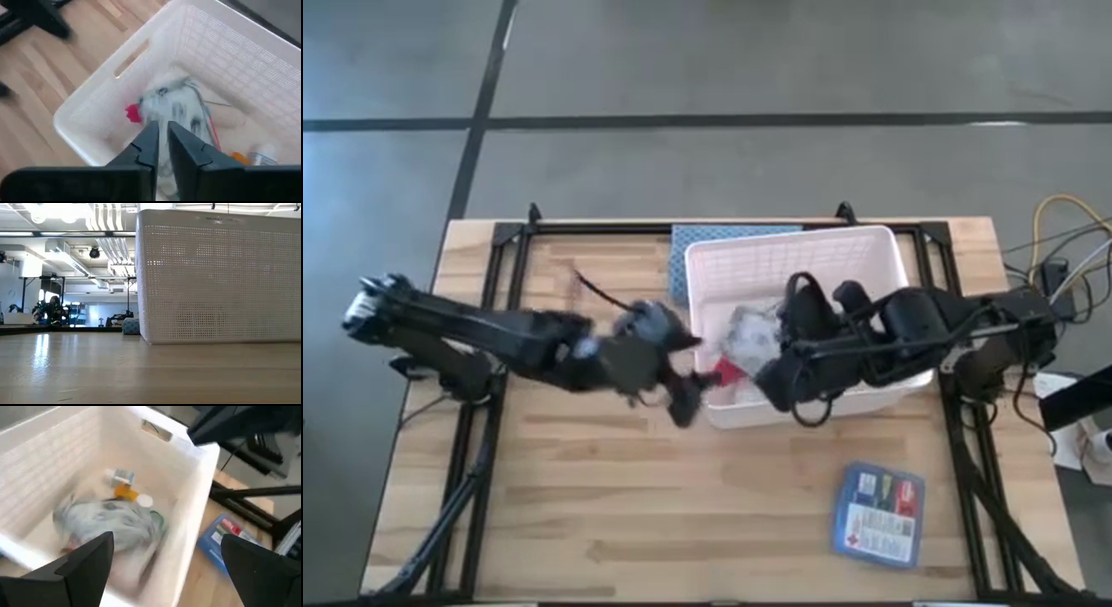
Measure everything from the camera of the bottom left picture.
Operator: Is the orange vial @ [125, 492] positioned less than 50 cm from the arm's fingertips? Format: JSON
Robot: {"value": true}
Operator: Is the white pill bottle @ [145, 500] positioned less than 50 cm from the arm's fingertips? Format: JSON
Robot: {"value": true}
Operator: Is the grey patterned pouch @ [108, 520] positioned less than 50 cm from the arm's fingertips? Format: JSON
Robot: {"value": true}
